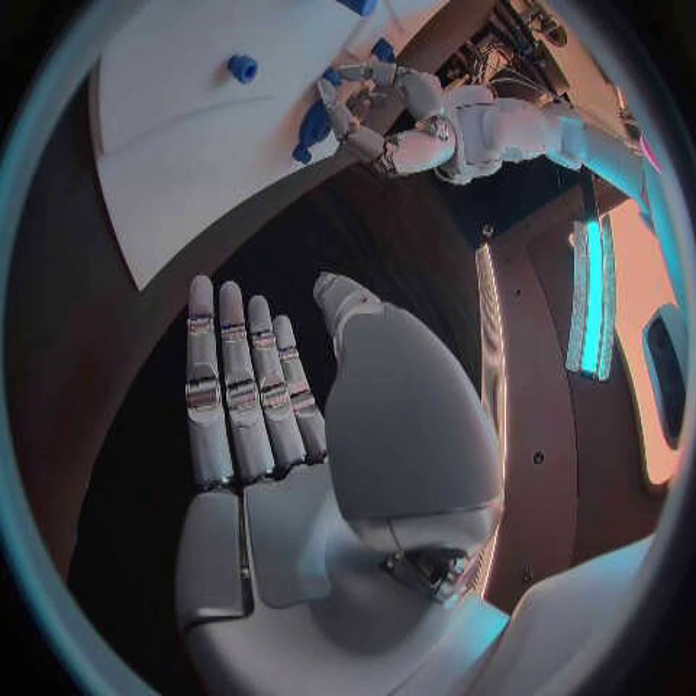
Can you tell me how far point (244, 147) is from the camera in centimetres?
13.2

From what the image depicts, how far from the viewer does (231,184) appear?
155 mm

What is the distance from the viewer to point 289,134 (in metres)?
0.172

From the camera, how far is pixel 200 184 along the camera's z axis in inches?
4.62

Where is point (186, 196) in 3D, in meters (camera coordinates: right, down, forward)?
(-0.129, -0.098, 0.110)

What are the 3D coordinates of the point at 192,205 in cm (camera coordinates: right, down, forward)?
(-13.3, -9.9, 12.3)

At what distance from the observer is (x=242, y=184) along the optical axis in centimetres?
17.2

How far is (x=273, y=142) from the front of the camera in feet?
0.532

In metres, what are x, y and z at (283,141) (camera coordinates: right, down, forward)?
(-0.071, -0.193, 0.175)

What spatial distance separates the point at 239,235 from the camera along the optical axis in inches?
10.39

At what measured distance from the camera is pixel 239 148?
128 millimetres

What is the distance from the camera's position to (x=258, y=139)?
141 mm
